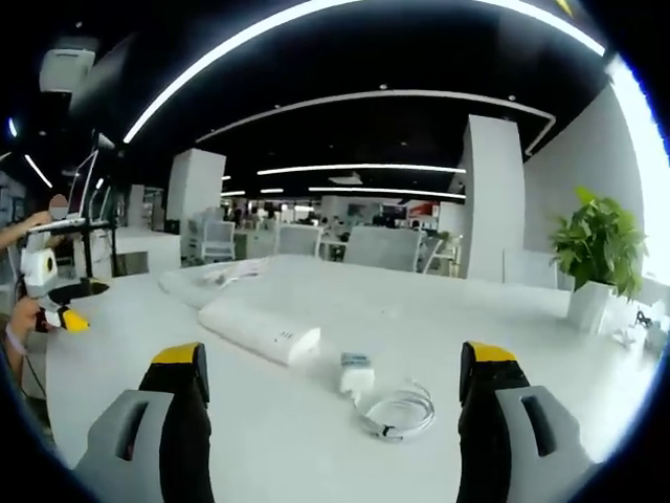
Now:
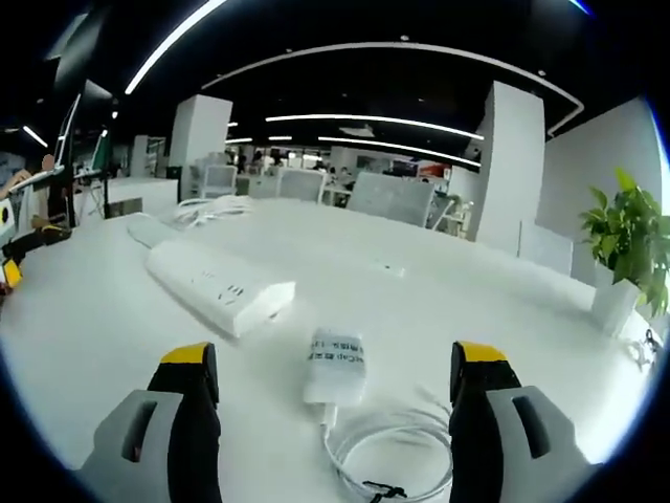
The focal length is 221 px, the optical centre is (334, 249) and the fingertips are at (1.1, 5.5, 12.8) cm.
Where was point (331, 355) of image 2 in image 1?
[352, 362]
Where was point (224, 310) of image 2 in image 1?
[280, 349]
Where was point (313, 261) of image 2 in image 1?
[328, 312]
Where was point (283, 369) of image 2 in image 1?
[323, 378]
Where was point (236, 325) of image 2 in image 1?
[289, 357]
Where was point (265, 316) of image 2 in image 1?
[306, 350]
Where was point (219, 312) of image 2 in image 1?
[276, 350]
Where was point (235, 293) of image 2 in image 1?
[286, 337]
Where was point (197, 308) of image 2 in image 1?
[256, 349]
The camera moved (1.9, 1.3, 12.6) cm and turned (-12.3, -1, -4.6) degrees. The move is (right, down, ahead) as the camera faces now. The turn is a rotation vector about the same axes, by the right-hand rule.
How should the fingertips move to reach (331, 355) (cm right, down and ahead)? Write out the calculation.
Same point in image 1: (352, 362)
Lens distortion: too large to triangulate
Depth ≈ 12.0 cm
Right of the camera ≈ -0.2 cm
Down from the camera ≈ 6.2 cm
Offset = (right, down, depth) − fingertips = (-0.2, 6.2, 12.0) − (1.1, 5.5, 12.8) = (-1.3, 0.7, -0.8) cm
Between the fingers? yes
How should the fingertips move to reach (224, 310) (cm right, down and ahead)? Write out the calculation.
Same point in image 1: (280, 349)
Lens distortion: too large to triangulate
Depth ≈ 16.0 cm
Right of the camera ≈ -9.0 cm
Down from the camera ≈ 5.0 cm
Offset = (right, down, depth) − fingertips = (-9.0, 5.0, 16.0) − (1.1, 5.5, 12.8) = (-10.1, -0.5, 3.2) cm
Between the fingers? no
